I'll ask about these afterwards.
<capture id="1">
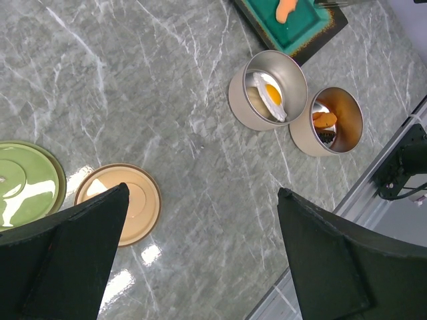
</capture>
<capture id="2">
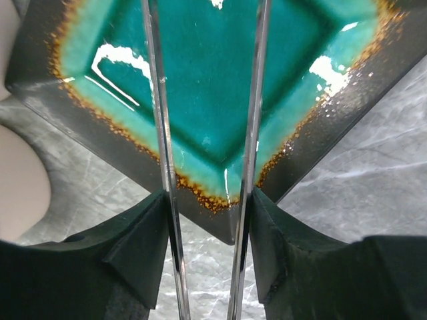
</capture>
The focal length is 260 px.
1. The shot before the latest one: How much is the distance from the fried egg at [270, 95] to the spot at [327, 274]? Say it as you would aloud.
thirty-five centimetres
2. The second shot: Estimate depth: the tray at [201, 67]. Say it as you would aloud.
seventeen centimetres
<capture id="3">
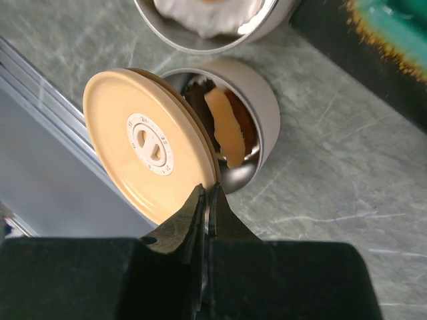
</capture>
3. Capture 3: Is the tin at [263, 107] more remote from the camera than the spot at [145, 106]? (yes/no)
yes
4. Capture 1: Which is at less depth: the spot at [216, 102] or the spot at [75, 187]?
the spot at [75, 187]
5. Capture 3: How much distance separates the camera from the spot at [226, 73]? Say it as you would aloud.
nineteen centimetres
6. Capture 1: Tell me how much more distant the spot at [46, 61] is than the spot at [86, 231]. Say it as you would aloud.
twenty-four centimetres
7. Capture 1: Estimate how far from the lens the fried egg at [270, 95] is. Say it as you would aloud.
forty centimetres
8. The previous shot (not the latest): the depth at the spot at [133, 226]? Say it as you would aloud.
nine centimetres
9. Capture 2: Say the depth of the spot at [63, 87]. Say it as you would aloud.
nineteen centimetres
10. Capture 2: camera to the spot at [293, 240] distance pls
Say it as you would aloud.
seven centimetres
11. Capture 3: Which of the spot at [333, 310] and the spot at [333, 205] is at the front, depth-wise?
the spot at [333, 310]
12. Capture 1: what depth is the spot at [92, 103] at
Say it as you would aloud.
thirty-six centimetres
